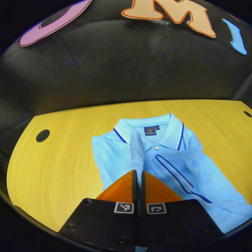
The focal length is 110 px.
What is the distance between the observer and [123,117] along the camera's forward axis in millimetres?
301

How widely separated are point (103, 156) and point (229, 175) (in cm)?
25.0

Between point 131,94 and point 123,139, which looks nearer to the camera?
point 123,139

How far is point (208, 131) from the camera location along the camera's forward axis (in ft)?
0.72

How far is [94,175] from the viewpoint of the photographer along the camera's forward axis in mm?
169

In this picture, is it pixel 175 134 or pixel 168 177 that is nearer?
pixel 168 177

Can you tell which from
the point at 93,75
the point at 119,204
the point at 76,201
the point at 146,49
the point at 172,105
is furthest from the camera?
the point at 172,105

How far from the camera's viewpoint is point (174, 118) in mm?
265

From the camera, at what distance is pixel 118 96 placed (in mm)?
341

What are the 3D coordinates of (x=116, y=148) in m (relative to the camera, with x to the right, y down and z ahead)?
(-0.019, 0.050, 0.211)

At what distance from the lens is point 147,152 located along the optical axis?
0.20 metres

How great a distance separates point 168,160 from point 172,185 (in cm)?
5.1

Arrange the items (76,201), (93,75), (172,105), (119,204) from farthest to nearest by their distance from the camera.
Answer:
(172,105), (93,75), (76,201), (119,204)

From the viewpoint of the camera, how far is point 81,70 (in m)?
0.25

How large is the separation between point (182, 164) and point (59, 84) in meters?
0.38

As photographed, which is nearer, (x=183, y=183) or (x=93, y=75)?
(x=183, y=183)

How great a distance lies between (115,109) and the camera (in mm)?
337

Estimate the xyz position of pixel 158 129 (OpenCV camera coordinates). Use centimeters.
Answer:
(8.0, 0.8, 26.1)

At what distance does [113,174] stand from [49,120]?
0.30 m

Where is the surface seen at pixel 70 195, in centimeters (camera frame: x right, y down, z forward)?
(-9.9, 12.9, 13.7)

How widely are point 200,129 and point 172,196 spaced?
0.22m

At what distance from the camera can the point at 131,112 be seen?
31.7cm

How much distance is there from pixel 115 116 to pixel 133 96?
0.10 m
